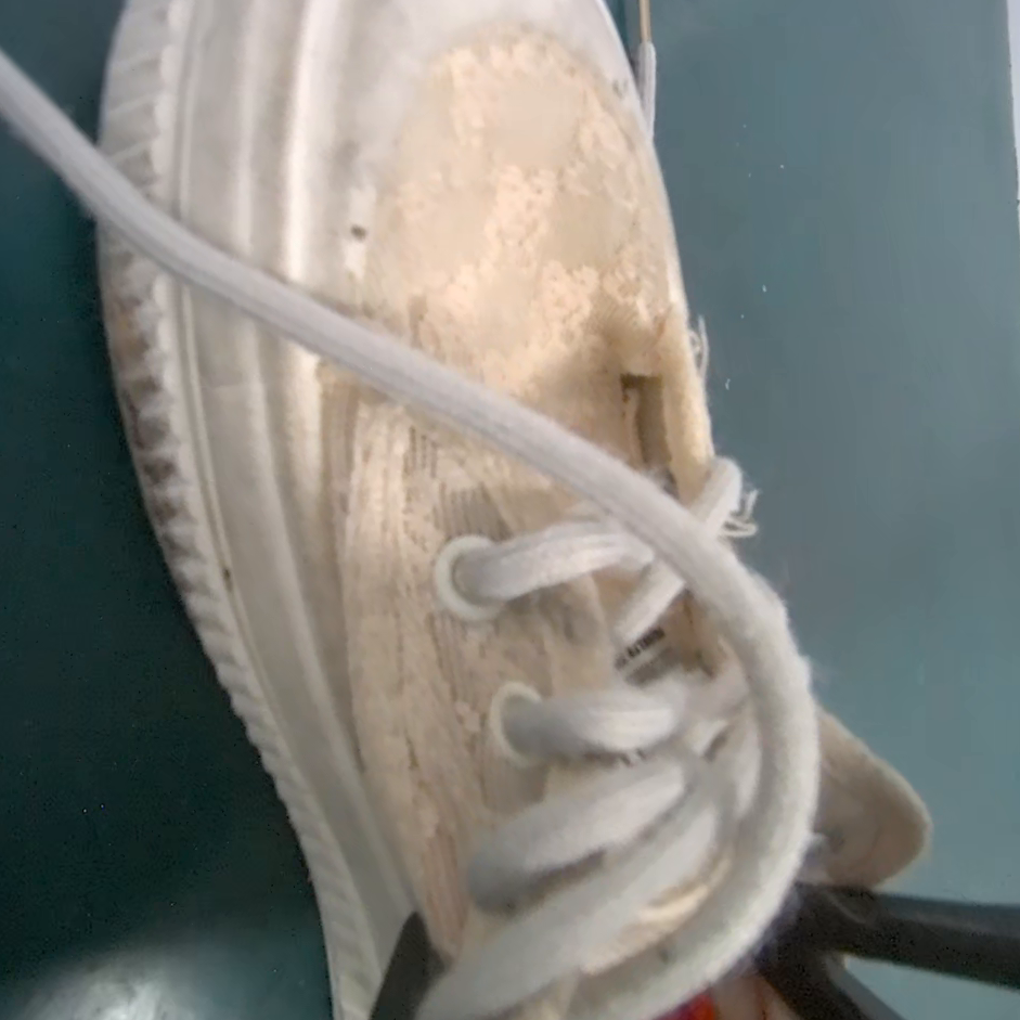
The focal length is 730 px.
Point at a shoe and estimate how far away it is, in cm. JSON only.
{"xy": [507, 656], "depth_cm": 9.1}
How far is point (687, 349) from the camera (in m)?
0.130
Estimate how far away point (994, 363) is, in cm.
38.8
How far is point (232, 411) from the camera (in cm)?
8.8
